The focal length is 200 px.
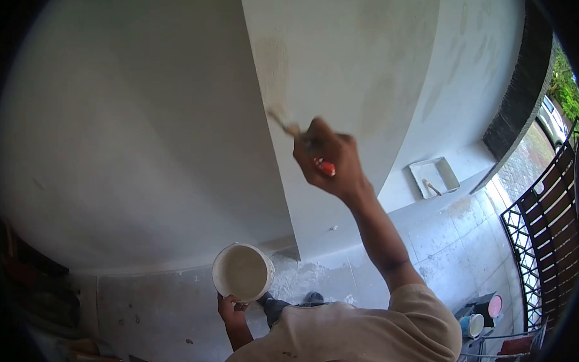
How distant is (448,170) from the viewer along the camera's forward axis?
109.5 cm

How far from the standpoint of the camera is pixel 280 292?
1390mm

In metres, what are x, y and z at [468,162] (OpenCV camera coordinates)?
(1.661, -0.170, 1.246)

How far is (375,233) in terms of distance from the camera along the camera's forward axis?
0.969ft

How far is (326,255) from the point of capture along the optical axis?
5.027 feet

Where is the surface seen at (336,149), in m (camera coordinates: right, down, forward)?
(0.053, -0.035, 0.217)

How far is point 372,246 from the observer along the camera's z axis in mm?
322

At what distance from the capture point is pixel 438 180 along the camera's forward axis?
3.601 feet

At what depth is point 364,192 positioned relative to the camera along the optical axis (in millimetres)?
265

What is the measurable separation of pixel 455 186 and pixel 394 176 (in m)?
0.501

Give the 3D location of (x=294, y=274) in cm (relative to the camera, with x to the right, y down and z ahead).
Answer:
(3.6, 75.5, 146.4)

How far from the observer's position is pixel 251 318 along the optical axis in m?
1.253

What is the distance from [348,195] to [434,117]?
1028 millimetres

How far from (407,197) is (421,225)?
29.03 inches

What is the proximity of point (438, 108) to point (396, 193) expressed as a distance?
0.610 metres

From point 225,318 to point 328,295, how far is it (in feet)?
3.863

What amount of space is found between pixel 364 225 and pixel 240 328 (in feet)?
1.331

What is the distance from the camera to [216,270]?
556mm
